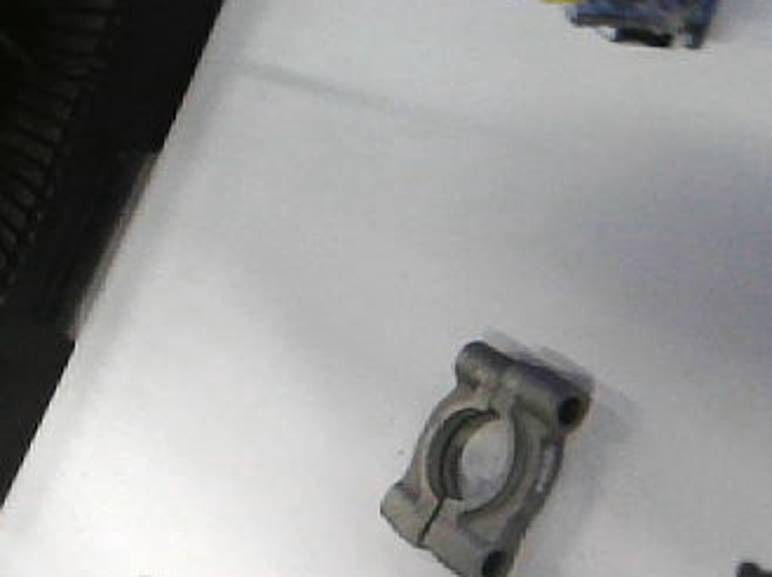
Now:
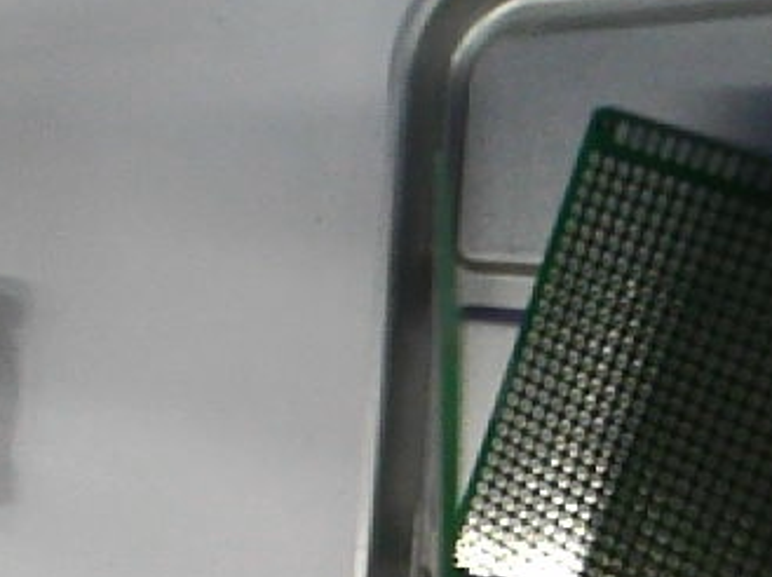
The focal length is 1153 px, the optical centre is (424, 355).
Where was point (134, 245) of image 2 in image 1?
out of view
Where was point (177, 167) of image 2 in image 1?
out of view
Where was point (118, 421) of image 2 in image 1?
out of view
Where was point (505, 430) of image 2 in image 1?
out of view
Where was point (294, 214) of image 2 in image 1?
out of view
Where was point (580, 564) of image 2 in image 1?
out of view
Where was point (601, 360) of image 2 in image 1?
out of view
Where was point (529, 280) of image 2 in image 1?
out of view
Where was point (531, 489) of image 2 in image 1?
out of view
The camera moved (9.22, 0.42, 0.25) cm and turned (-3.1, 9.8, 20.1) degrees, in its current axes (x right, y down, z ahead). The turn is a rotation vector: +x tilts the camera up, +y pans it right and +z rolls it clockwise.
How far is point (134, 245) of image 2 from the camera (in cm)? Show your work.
In image 1: out of view, so can't triangulate
Estimated depth ≈ 23.8 cm
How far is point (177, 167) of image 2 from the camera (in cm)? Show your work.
In image 1: out of view, so can't triangulate
Estimated depth ≈ 23.0 cm
